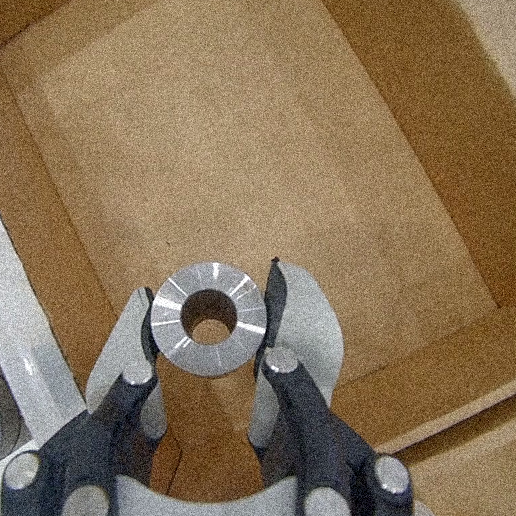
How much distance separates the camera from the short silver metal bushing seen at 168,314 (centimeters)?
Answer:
about 10.8 cm
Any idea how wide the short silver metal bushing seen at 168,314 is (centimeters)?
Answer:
about 3.8 cm
